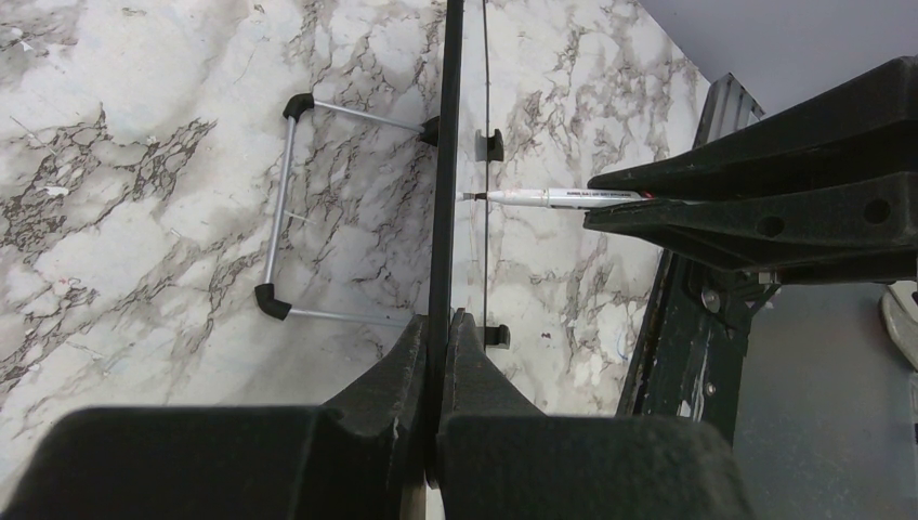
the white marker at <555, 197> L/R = right
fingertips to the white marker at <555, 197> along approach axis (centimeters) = 8.7
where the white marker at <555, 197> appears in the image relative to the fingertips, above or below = above
